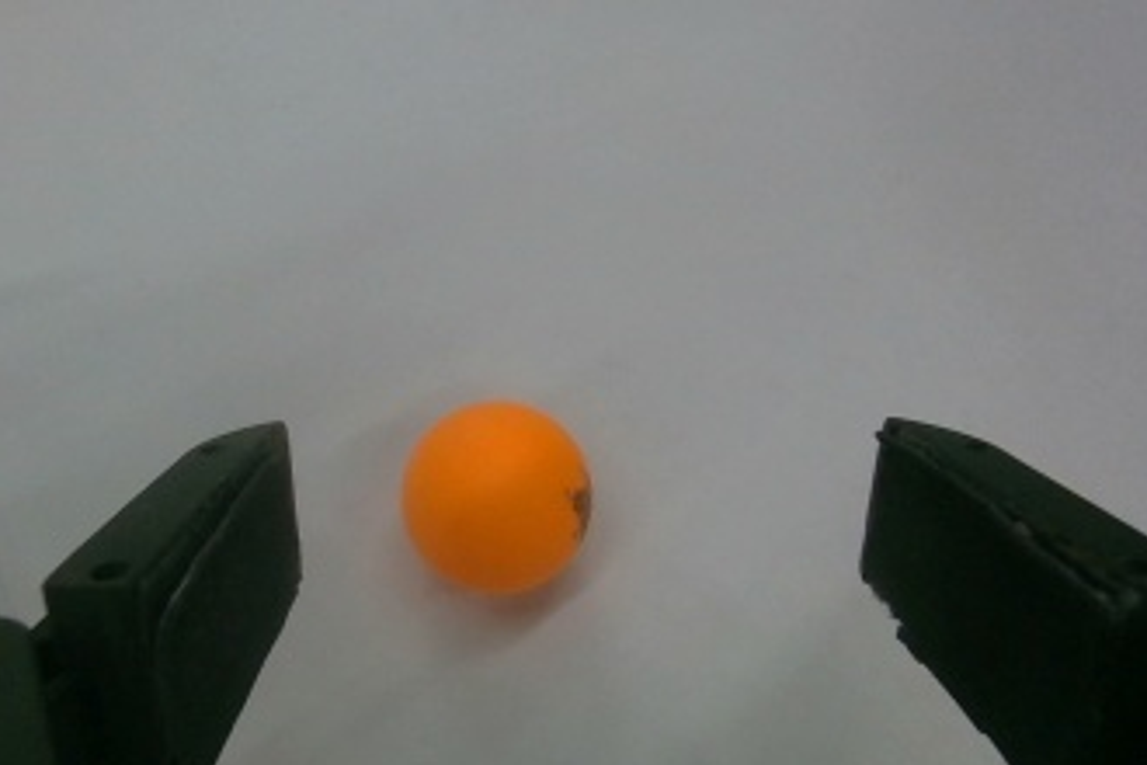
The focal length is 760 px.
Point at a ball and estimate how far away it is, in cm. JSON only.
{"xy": [495, 502], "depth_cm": 14.4}
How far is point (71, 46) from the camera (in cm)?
23.7
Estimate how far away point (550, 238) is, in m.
0.229
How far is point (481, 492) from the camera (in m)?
0.144
